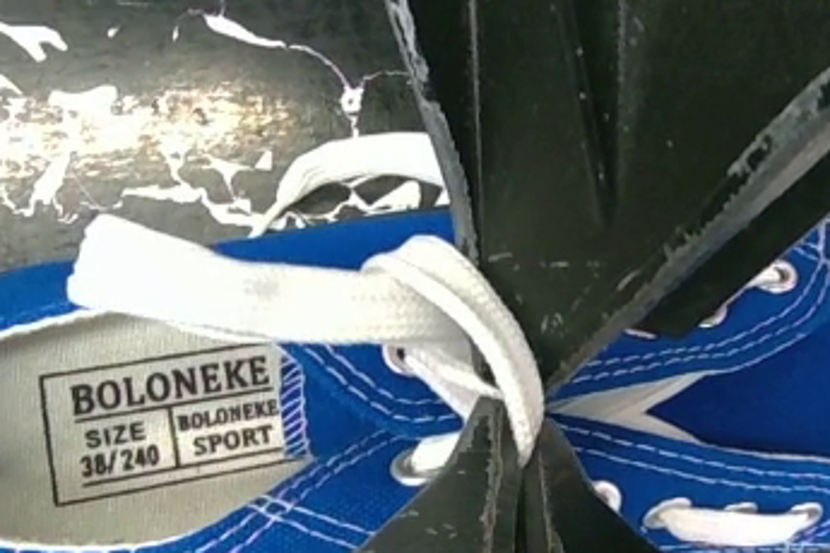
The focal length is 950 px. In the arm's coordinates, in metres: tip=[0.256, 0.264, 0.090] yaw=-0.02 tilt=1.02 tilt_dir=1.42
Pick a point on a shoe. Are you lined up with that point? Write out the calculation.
Shoe: pixel (162, 412)
Going straight down, the gripper lands at: (520, 438)
Error right in the image: about -0.065 m
Error up in the image: about 0.007 m
Image right, in the arm's axes = (cos(yaw), sin(yaw)) = (cos(-0.02), sin(-0.02)) = (1.000, -0.020)
Image up, in the arm's axes = (-sin(yaw), cos(yaw)) = (0.020, 1.000)
Move = error right * image right + error up * image up = -0.065 * (1.000, -0.020) + 0.007 * (0.020, 1.000) = (-0.065, 0.008) m
Target = tip + move = (0.256, 0.264) + (-0.065, 0.008) = (0.191, 0.272) m
Length of the move = sqrt((-0.065)^2 + 0.008^2) = 0.065 m
Lined up (within 0.02 m)? 0.065 >= 0.02, so no
